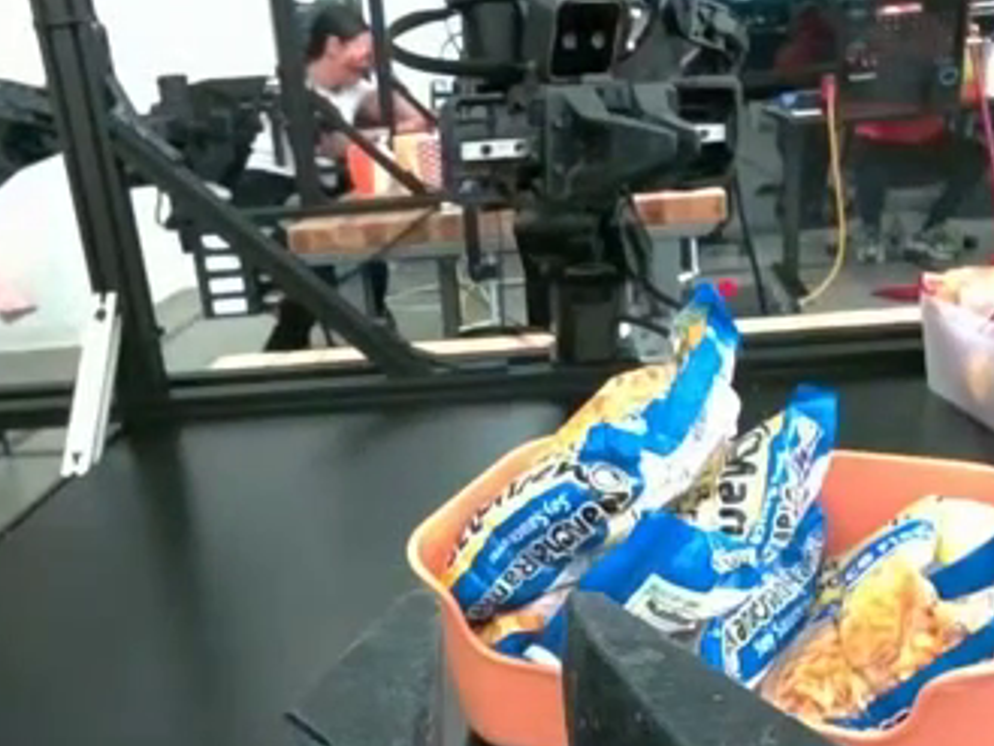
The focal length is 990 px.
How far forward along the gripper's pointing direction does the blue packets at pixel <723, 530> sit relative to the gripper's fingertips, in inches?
7.6 inches.

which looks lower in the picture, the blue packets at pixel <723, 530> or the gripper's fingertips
The gripper's fingertips are lower in the picture.

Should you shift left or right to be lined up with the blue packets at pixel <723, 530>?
The answer is right.

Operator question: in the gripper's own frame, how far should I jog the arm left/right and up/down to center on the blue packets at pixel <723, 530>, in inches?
Shift 3.3 inches right and 2.7 inches down.

